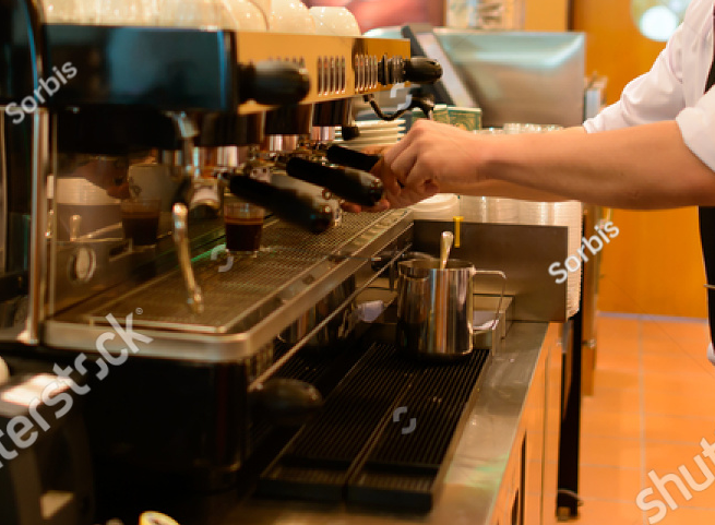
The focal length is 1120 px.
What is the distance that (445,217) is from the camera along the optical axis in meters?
2.25

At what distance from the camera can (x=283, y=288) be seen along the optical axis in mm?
1403

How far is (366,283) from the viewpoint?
187 centimetres

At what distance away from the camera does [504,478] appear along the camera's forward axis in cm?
144

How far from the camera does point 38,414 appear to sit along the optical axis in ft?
3.53

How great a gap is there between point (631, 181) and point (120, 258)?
0.68 metres

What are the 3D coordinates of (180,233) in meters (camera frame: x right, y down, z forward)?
(-0.19, -0.03, 1.22)

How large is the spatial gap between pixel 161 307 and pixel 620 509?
267 centimetres

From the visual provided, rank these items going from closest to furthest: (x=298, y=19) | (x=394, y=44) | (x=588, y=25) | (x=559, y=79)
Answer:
(x=298, y=19) < (x=394, y=44) < (x=559, y=79) < (x=588, y=25)

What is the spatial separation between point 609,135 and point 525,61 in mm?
2483

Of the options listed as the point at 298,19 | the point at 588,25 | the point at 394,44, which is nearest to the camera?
the point at 298,19

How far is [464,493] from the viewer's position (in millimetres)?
1354

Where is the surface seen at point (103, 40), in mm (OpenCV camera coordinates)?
(-266, -233, 1161)

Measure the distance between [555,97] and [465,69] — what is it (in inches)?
13.3

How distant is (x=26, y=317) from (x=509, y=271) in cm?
120

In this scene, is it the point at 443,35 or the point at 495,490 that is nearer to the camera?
the point at 495,490

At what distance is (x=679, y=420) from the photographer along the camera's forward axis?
450 centimetres

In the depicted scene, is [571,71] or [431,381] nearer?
[431,381]

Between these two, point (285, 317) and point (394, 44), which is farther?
point (394, 44)

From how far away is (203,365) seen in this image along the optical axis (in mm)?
1172

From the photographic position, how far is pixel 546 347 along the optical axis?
2066 millimetres

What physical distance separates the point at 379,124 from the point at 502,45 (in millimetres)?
1903

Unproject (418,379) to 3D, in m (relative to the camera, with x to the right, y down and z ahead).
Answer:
(0.10, 0.18, 1.77)
